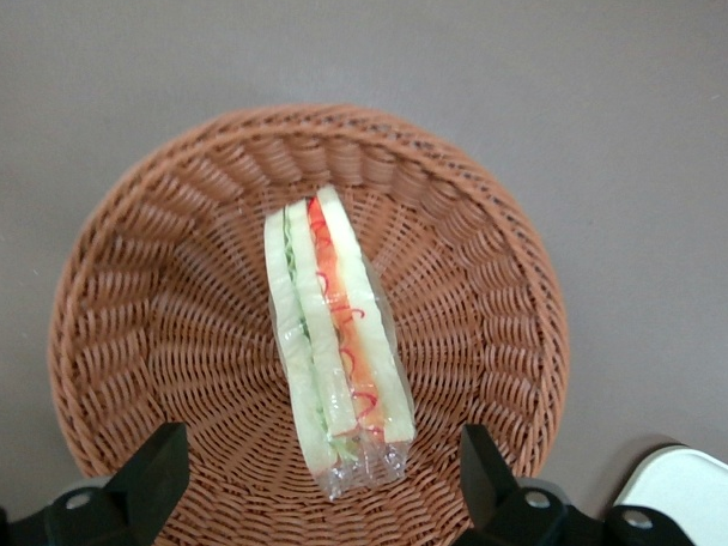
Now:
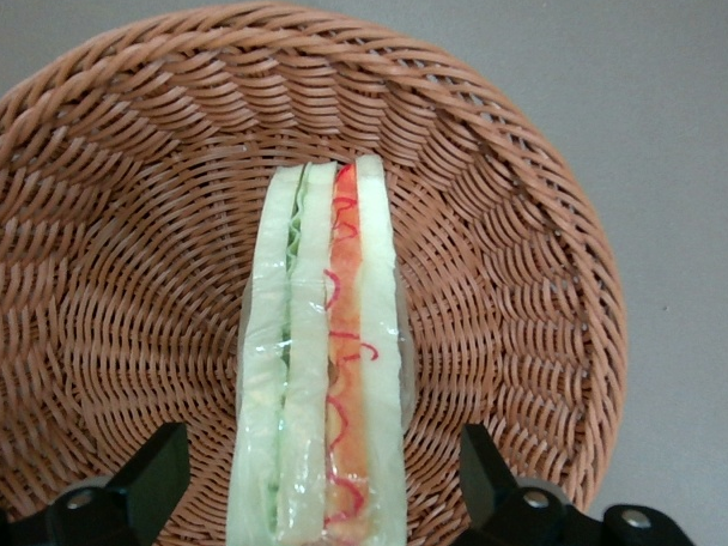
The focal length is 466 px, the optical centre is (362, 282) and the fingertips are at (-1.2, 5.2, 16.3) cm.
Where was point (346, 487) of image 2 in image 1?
[364, 396]
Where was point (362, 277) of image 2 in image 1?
[340, 268]
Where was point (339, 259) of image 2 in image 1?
[322, 261]
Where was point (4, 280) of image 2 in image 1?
[109, 354]
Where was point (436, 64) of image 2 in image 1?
[393, 126]
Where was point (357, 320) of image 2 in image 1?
[345, 296]
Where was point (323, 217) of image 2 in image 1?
[306, 238]
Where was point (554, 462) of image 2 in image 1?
[520, 427]
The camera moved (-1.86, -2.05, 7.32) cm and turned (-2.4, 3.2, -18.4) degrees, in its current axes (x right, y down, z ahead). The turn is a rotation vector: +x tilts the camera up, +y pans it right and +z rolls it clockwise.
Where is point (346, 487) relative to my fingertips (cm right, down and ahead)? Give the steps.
Match in image 1: (364, 396)
Lens distortion: small
Corrected for the turn = (364, 396) rotated by (2.4, -3.2, 18.4) degrees = (306, 367)
Disparity in y = 367 - 487 = -120 px
Pixels from centre = 367 - 282 = 85 px
Depth = (focal length * move down - pixels from centre * move ahead) / disparity = (466 * (-2.05) - 85 * 7.32) / (-120) = (-955.3 - 622.2) / (-120) = -1577.5 / (-120) = 13.1 cm
Right of the camera = (x - centre x) * depth / focal length = (346 - 362) * 13.1 / 466 = -0.4 cm
Down from the camera = (y - centre y) * depth / focal length = (487 - 282) * 13.1 / 466 = 5.8 cm
Offset = (right, down, depth) - fingertips = (-0.4, 5.8, 13.1) - (-1.2, 5.2, 16.3) = (0.8, 0.6, -3.2) cm
Between the fingers? maybe
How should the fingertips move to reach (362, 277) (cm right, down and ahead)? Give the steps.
Match in image 1: (340, 268)
Lens distortion: small
Corrected for the turn = (340, 268) rotated by (2.4, -3.2, 18.4) degrees = (323, 238)
Disparity in x = 323 - 362 = -39 px
Pixels from centre = 323 - 362 = -39 px
Depth = (focal length * move right - pixels from centre * move ahead) / disparity = (466 * (-1.86) - (-39) * 7.32) / (-39) = (-866.76 - (-285.48)) / (-39) = -581.28 / (-39) = 14.9 cm
Right of the camera = (x - centre x) * depth / focal length = (362 - 362) * 14.9 / 466 = 0.0 cm
Down from the camera = (y - centre y) * depth / focal length = (277 - 282) * 14.9 / 466 = -0.2 cm
Offset = (right, down, depth) - fingertips = (0.0, -0.2, 14.9) - (-1.2, 5.2, 16.3) = (1.2, -5.4, -1.4) cm
Between the fingers? no
